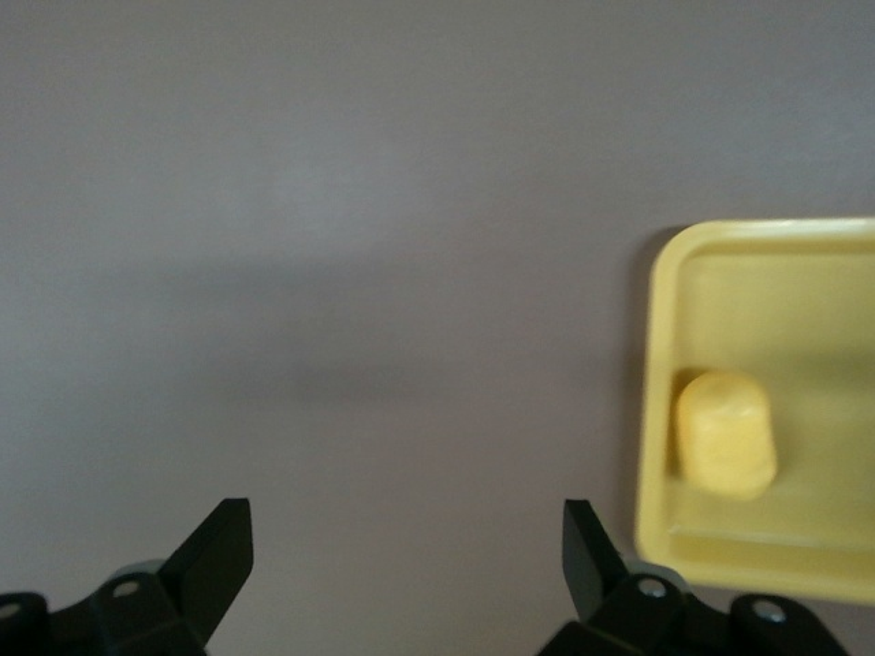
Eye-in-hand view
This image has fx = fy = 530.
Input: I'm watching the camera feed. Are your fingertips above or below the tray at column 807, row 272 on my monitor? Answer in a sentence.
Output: The fingertips appear below the tray at column 807, row 272 in the image.
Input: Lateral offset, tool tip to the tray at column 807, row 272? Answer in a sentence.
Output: Lining my fingers up with the tray at column 807, row 272 takes a sideways move of 0.258 m right.
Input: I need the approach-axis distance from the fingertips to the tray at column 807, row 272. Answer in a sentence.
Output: Along the tool axis, the tray at column 807, row 272 sits beyond the tool tip by 0.201 m.
